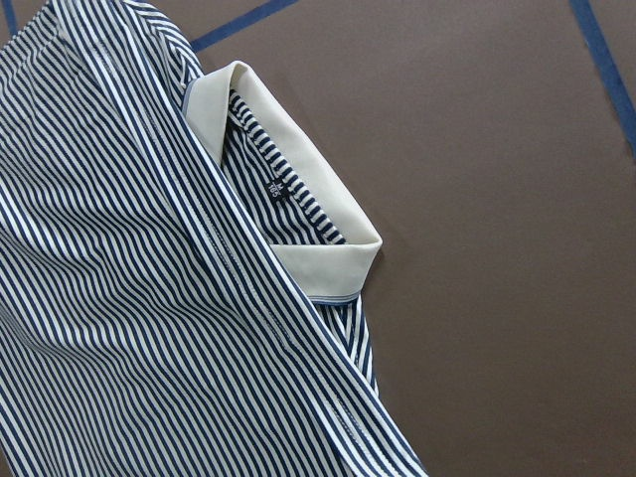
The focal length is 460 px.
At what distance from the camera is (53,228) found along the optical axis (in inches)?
13.38

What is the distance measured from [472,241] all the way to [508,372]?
81 millimetres

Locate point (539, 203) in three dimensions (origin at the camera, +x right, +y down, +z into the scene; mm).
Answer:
(132, -20, 276)

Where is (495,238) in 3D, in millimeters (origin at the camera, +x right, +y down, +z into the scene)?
(108, 1, 282)

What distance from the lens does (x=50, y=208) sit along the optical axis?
0.338 meters

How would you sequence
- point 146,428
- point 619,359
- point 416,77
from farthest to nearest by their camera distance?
1. point 146,428
2. point 416,77
3. point 619,359

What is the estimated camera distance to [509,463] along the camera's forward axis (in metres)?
0.275

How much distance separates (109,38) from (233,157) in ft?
0.413

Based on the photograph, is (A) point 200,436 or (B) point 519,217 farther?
(A) point 200,436

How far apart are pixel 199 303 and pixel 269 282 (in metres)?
0.057

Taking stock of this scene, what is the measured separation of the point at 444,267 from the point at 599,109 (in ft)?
0.424

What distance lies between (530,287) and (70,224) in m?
0.317

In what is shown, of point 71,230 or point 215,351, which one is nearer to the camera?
point 215,351

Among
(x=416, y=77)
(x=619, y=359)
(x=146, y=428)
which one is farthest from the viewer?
(x=146, y=428)

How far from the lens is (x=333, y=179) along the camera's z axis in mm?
298

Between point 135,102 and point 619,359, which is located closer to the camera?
point 619,359

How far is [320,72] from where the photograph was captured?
31.6cm

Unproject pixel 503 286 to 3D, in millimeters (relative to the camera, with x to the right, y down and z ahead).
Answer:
(112, 30, 280)

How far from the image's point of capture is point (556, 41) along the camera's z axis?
277 mm

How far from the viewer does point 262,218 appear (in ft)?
1.008

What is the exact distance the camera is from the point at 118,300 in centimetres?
33.1

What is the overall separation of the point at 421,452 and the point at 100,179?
28.7 centimetres

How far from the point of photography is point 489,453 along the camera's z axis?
27.8cm
